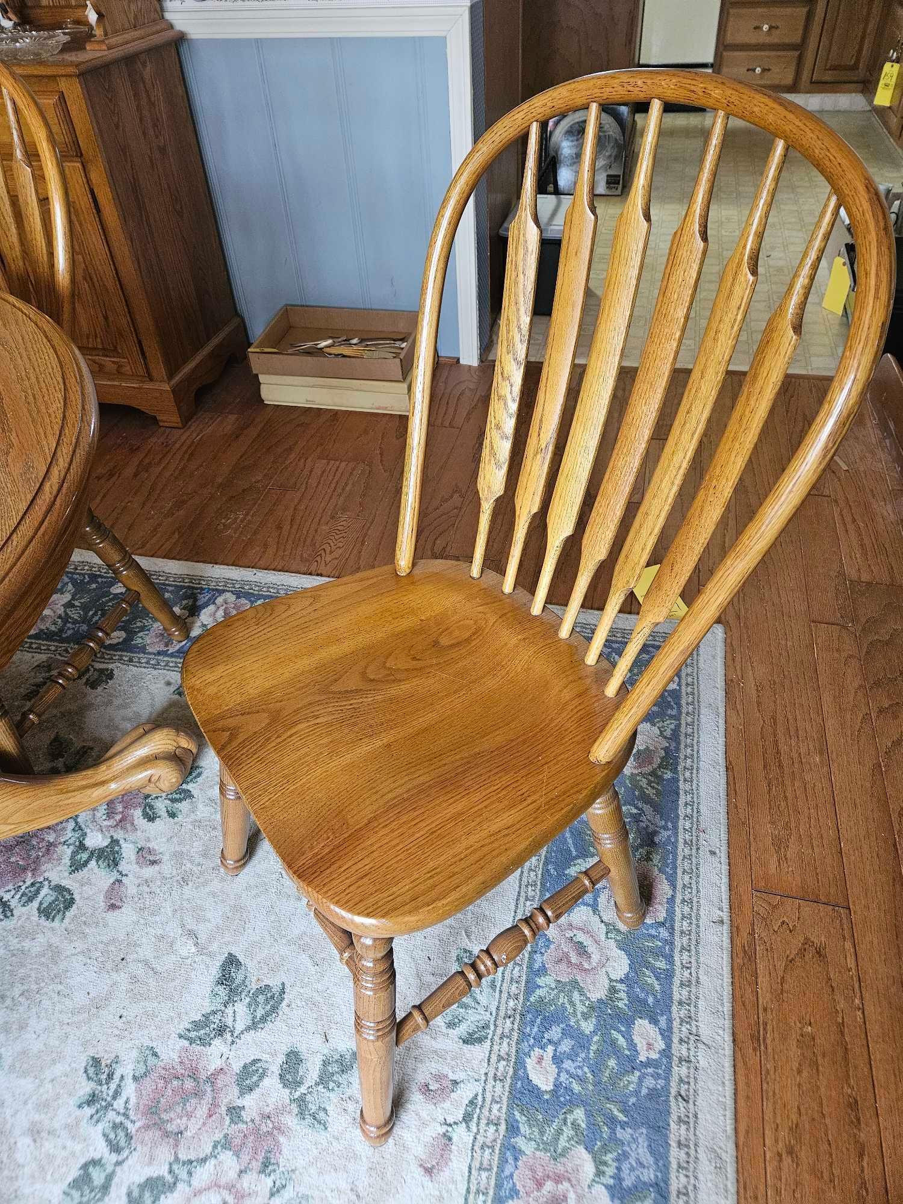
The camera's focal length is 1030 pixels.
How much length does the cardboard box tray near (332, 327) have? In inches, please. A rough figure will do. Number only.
17
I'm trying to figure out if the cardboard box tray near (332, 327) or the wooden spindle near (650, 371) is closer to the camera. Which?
wooden spindle
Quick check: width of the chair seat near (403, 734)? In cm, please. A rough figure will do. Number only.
46
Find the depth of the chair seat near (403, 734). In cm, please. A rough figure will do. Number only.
109
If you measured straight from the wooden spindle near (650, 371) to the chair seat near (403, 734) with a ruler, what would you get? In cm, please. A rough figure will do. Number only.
45
